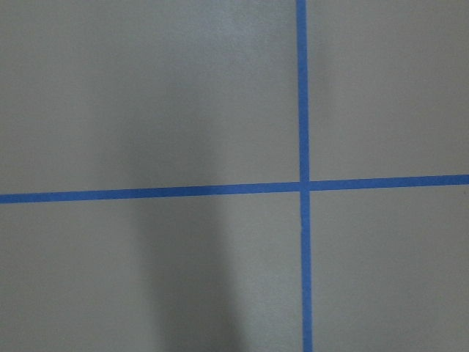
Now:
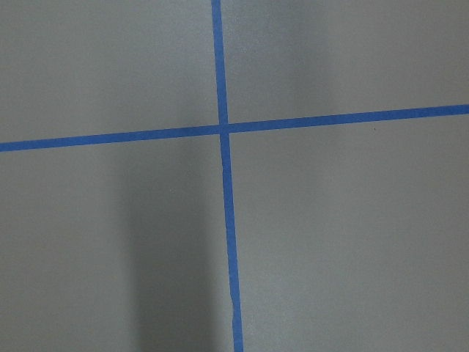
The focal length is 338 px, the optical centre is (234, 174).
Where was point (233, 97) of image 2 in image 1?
[315, 153]
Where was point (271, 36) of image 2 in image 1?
[359, 88]
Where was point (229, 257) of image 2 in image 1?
[304, 317]
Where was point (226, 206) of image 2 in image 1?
[303, 266]
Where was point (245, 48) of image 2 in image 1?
[330, 99]
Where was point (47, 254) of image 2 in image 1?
[114, 307]
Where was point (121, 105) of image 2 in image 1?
[194, 156]
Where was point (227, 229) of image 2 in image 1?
[303, 289]
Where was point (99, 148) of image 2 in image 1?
[169, 200]
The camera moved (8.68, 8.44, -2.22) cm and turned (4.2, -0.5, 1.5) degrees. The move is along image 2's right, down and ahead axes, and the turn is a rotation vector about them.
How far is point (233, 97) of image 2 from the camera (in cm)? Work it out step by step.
Match in image 1: (315, 153)
Lens distortion: small
Without the rotation = (315, 153) rotated by (-4.2, 0.5, -1.5) degrees = (318, 176)
Shift in x = 318 - 233 = 85 px
Pixels from centre = 318 - 234 = 84 px
Depth = (focal length · move right - pixels from centre · move ahead) / shift = (338 · 8.68 - 84 · (-2.22)) / 85 = (2933.84 - (-186.48)) / 85 = 3120.32 / 85 = 36.7 cm
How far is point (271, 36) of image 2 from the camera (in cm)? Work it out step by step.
Match in image 1: (359, 88)
Lens distortion: small
Without the rotation = (359, 88) rotated by (-4.2, 0.5, -1.5) degrees = (358, 110)
Shift in x = 358 - 271 = 87 px
Pixels from centre = 358 - 234 = 124 px
Depth = (focal length · move right - pixels from centre · move ahead) / shift = (338 · 8.68 - 124 · (-2.22)) / 87 = (2933.84 - (-275.28)) / 87 = 3209.12 / 87 = 36.9 cm
